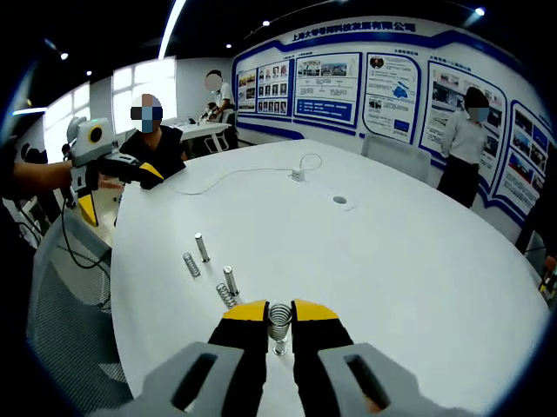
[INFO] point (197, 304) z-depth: 0.229 metres
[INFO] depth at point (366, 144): 0.946 metres
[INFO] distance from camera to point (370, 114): 1.753 metres
